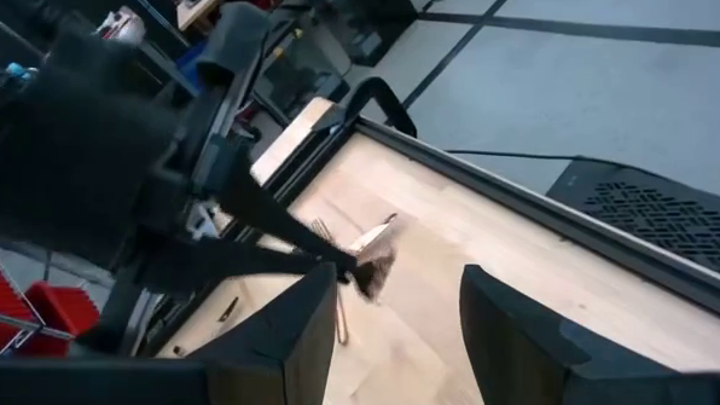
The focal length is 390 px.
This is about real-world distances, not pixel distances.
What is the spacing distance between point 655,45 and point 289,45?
1725mm

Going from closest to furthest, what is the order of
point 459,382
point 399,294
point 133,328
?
1. point 133,328
2. point 459,382
3. point 399,294

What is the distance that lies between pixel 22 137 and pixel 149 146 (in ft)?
0.095

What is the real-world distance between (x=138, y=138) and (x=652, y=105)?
1654mm

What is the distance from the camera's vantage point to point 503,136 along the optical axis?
5.331ft

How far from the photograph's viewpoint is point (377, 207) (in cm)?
52.5

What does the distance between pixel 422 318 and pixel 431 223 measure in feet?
0.376

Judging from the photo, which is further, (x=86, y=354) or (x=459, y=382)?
(x=459, y=382)

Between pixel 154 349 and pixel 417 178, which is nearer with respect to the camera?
pixel 417 178

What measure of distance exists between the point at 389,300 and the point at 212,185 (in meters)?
0.309

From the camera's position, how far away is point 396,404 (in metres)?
0.365

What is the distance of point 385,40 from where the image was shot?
2611 mm

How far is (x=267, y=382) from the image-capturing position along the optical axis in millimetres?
50

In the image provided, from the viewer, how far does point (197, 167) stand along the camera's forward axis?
167 mm

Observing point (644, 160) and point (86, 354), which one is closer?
point (86, 354)

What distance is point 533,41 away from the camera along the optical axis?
185.4 centimetres

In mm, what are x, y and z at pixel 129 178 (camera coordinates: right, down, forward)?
(-66, -7, 113)

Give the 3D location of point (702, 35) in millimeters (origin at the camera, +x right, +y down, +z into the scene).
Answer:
(1211, -589, 1383)

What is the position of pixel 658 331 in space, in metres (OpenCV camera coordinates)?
(0.224, 0.097, 0.288)

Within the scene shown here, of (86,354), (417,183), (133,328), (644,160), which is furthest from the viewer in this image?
(644,160)

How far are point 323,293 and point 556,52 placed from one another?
6.503 ft

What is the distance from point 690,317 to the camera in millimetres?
283

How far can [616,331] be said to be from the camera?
0.303 meters
